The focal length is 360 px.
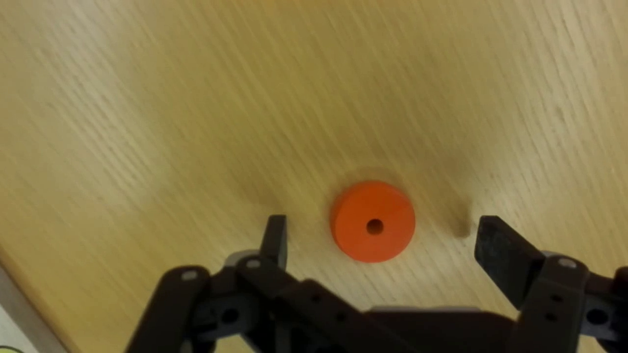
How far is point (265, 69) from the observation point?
0.145 meters

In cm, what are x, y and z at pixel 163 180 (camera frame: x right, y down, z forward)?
(-6.6, 0.1, 15.6)

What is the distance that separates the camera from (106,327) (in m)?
0.175

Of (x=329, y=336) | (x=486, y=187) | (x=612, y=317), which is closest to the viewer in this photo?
(x=329, y=336)

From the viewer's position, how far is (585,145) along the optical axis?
0.522 ft

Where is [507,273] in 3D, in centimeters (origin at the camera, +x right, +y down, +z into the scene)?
(7.2, 3.6, 13.5)

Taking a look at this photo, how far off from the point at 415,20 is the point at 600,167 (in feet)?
0.353

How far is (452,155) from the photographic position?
158mm

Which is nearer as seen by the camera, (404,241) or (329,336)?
(329,336)

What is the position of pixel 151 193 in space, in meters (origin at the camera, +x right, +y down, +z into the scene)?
(-0.072, 0.006, 0.158)

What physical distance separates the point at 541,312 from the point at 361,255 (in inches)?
3.22

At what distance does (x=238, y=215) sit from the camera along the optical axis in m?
0.162

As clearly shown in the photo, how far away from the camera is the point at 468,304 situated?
18.0 centimetres

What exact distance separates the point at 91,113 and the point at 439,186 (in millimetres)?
151

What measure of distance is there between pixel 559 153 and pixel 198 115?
0.516ft

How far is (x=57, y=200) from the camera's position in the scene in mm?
157

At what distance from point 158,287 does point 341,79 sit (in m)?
0.101

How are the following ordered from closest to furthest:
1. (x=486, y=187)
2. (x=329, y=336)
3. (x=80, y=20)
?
(x=329, y=336), (x=80, y=20), (x=486, y=187)

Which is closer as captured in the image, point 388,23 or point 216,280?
point 216,280

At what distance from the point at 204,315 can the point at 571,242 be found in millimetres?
169

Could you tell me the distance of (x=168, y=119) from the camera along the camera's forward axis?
14.9 cm

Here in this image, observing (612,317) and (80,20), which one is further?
(80,20)

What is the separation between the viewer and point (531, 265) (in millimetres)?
124
